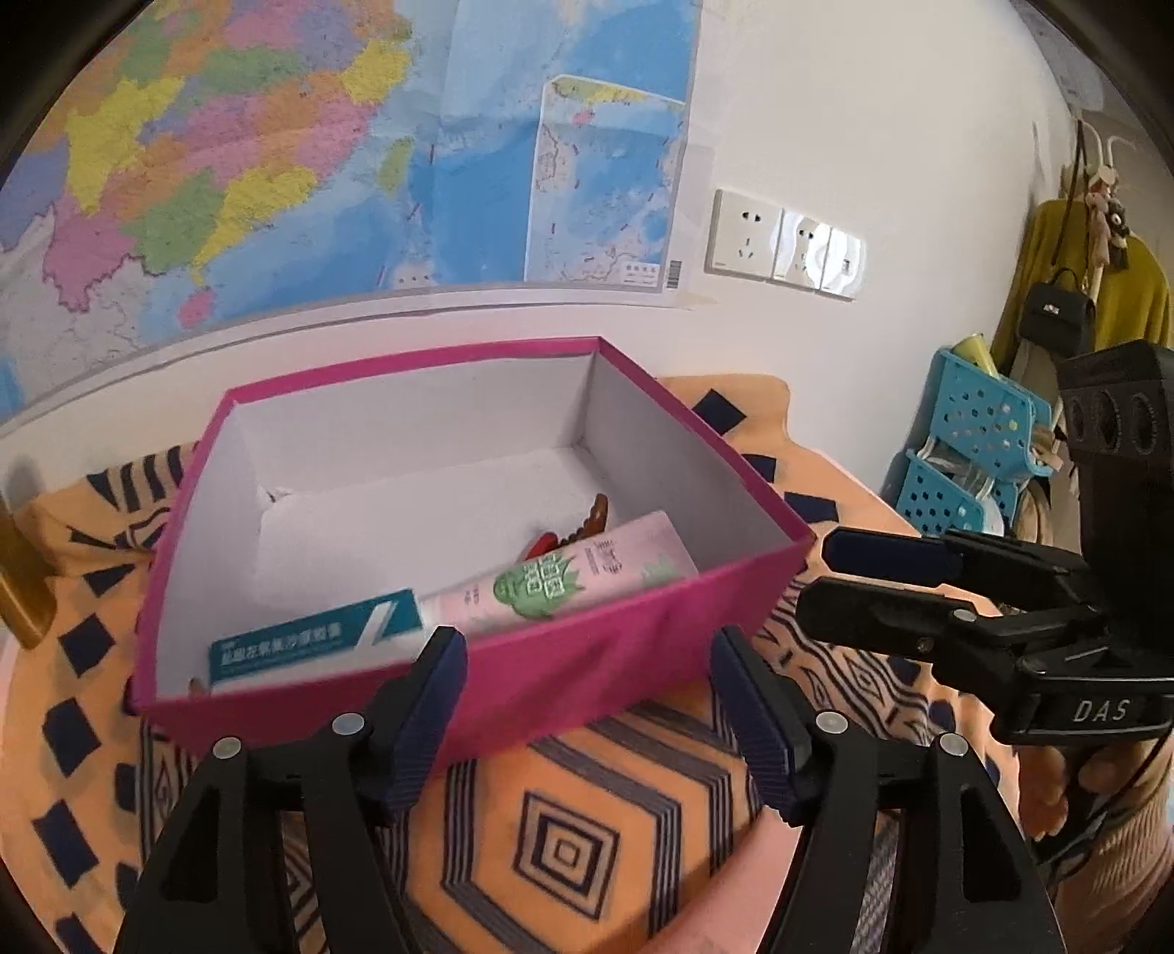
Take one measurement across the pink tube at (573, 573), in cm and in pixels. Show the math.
Physical size ≈ 13.2 cm
Edges: (422, 619), (681, 542)
Size in pixels = √((681 - 422)² + (619 - 542)²) = 270 px
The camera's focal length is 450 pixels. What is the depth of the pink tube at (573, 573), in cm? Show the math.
Distance = focal length · physical size / size in pixels = 450 · 13.2 / 270 = 22.0 cm
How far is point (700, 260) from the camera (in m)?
0.370
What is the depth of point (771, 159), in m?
0.314
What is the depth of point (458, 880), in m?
0.144
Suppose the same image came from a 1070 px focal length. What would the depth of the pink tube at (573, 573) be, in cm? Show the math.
Distance = focal length · physical size / size in pixels = 1070 · 13.2 / 270 = 52.3 cm
